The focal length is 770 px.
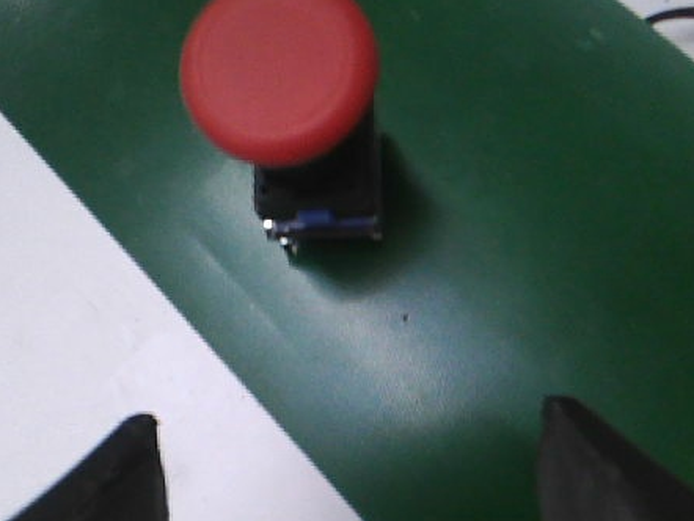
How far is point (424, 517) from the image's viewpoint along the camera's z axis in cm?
19.6

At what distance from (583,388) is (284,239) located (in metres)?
0.09

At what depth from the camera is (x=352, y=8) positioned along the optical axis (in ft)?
0.46

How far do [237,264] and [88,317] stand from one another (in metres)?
0.11

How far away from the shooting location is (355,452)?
202 millimetres

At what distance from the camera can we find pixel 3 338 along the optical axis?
0.30 metres

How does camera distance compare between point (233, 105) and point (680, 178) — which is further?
point (680, 178)

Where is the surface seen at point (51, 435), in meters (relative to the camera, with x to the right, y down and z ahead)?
(-0.110, 0.065, 0.290)

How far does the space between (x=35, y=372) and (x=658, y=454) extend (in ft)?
0.72

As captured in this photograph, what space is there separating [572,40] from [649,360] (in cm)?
9.1

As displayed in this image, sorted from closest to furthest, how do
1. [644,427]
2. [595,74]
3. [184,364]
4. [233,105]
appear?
1. [233,105]
2. [644,427]
3. [595,74]
4. [184,364]

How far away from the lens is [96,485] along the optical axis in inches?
3.60

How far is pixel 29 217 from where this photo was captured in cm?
31.1

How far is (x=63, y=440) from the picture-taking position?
0.947 feet

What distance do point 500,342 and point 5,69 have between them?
174 millimetres

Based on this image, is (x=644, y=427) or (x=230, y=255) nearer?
(x=644, y=427)

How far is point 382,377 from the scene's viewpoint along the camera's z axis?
0.676 feet

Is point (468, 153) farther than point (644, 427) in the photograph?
Yes

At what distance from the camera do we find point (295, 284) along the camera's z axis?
216 mm

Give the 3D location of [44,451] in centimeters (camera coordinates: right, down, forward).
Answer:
(-11.2, 7.1, 28.9)

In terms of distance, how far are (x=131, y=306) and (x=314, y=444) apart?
123 millimetres

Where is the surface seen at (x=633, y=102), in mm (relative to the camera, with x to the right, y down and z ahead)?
(79, -43, 213)

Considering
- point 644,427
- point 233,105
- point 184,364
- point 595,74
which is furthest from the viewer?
point 184,364
